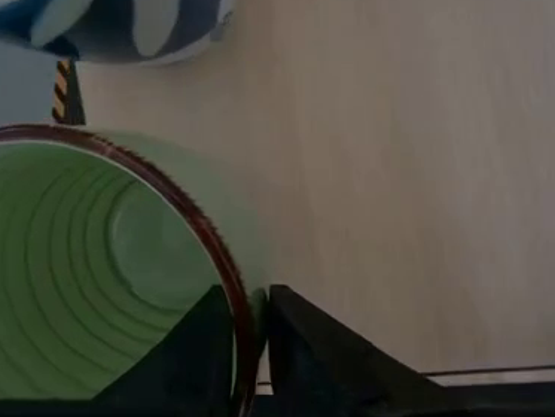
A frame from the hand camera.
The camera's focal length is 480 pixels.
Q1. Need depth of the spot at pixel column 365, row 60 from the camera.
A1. Approx. 18.6 cm.

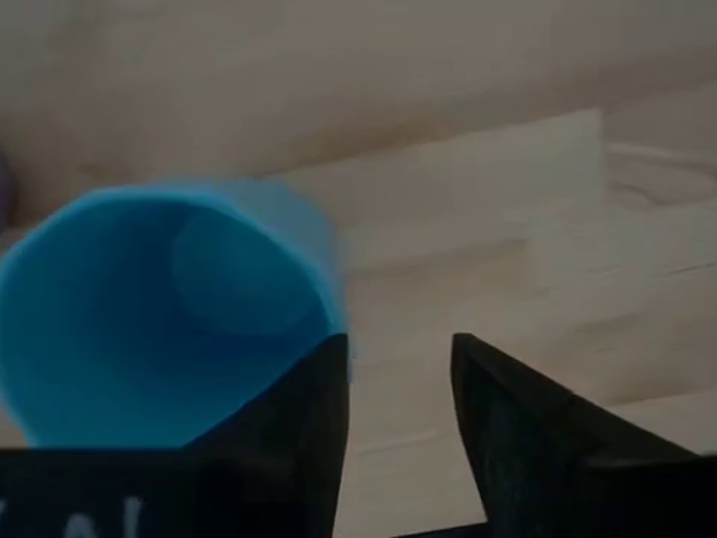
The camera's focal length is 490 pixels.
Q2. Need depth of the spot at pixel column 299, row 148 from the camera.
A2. Approx. 19.7 cm.

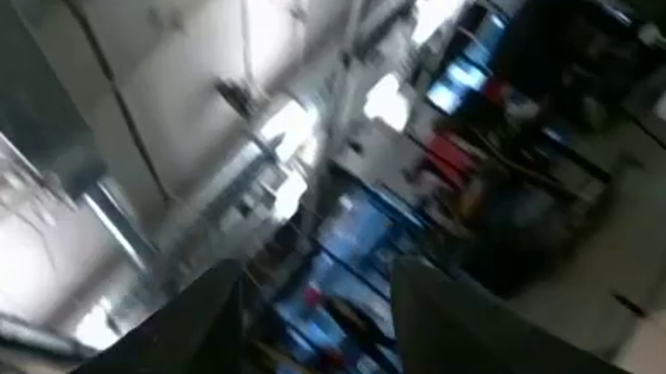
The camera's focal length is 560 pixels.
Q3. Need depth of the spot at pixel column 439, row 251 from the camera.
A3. Approx. 438.8 cm.

